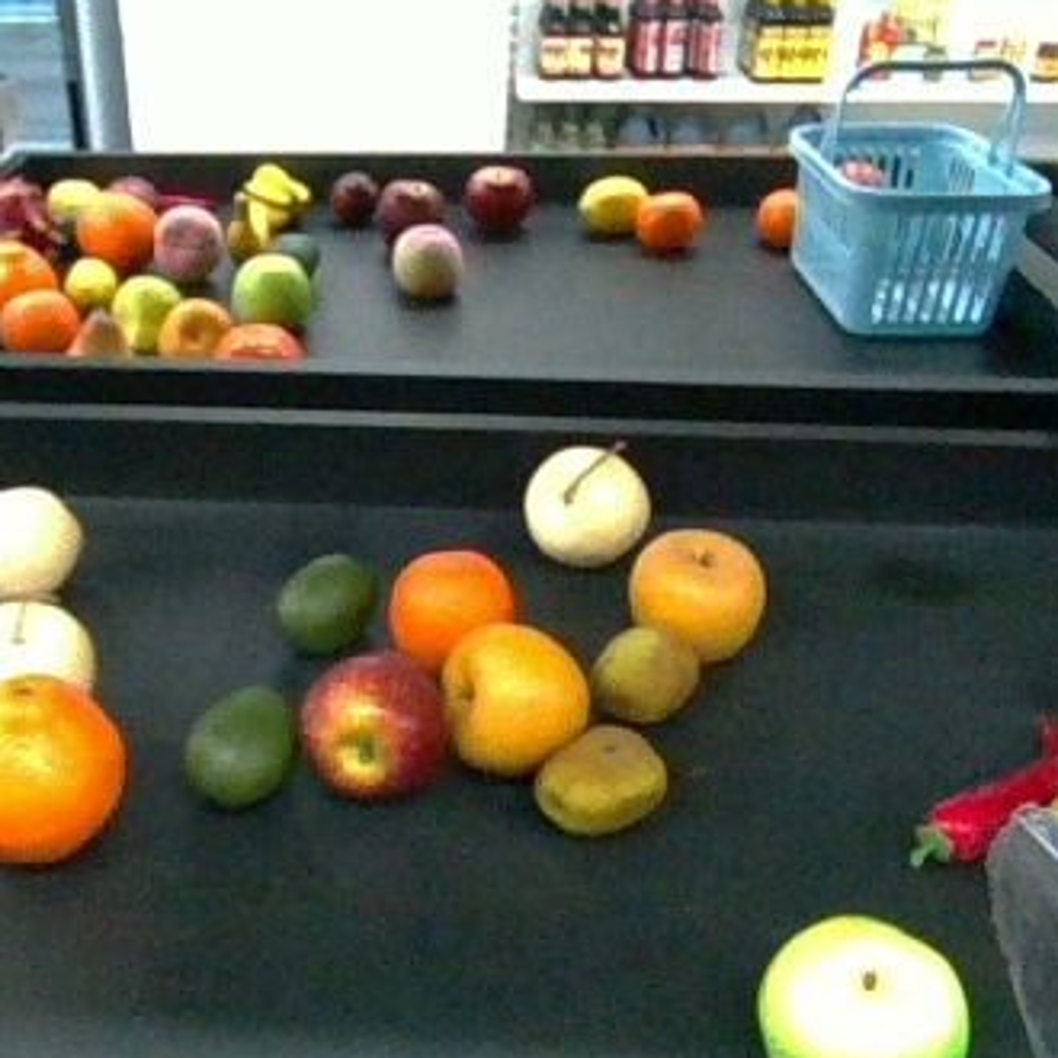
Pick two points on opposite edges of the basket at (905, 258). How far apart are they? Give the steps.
True size ≈ 25.7 cm
Opposite edges: (799, 198), (1049, 198)
Apparent size = 1049 − 799 = 250 px
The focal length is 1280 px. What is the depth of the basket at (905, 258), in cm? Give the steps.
Distance = focal length × true size ÷ apparent size = 1280 × 25.7 ÷ 250 = 131.6 cm
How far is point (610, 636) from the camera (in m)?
0.862
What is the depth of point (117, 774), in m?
0.678
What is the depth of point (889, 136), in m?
1.533
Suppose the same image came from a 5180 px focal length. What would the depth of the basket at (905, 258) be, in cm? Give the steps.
Distance = focal length × true size ÷ apparent size = 5180 × 25.7 ÷ 250 = 532.5 cm
